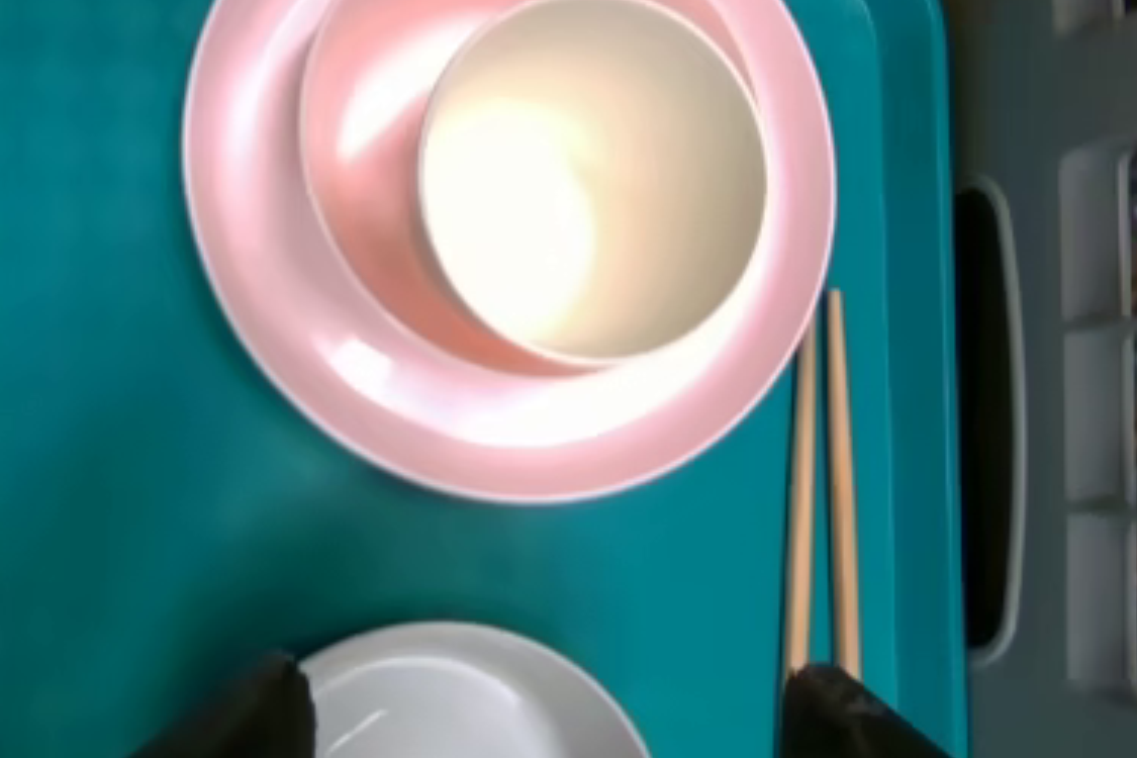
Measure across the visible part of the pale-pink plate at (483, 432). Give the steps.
Real size ~ 18.3 cm
Opposite edges: (186, 166), (832, 166)
Size in pixels = 832 - 186 = 646 px
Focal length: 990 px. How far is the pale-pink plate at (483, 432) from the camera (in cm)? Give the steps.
Distance from the camera = focal length * real size / size in pixels = 990 * 18.3 / 646 = 28.0 cm
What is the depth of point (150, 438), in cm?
25.8
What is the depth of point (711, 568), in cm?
30.4
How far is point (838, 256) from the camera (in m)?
0.321
